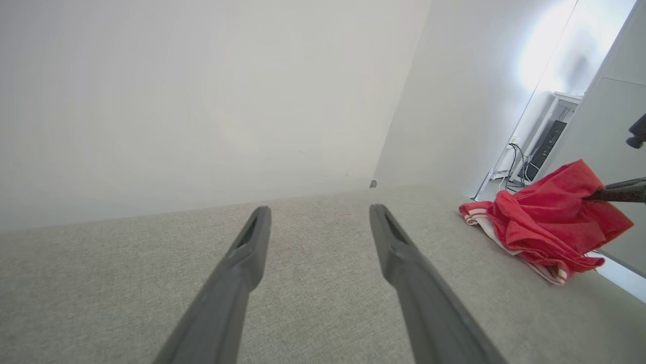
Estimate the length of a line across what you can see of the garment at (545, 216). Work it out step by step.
Real size: about 14.5 cm
Edge pixels: (530, 185), (574, 273)
Size in the image = sqrt((574 - 530)^2 + (273 - 185)^2) = 98 px
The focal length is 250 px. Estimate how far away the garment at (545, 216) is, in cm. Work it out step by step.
Depth = focal length * real size / size in the image = 250 * 14.5 / 98 = 37.0 cm
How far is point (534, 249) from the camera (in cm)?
32.1
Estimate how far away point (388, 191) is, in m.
0.46
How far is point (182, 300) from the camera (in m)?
0.19
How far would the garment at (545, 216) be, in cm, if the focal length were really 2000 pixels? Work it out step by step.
Depth = focal length * real size / size in the image = 2000 * 14.5 / 98 = 295.9 cm
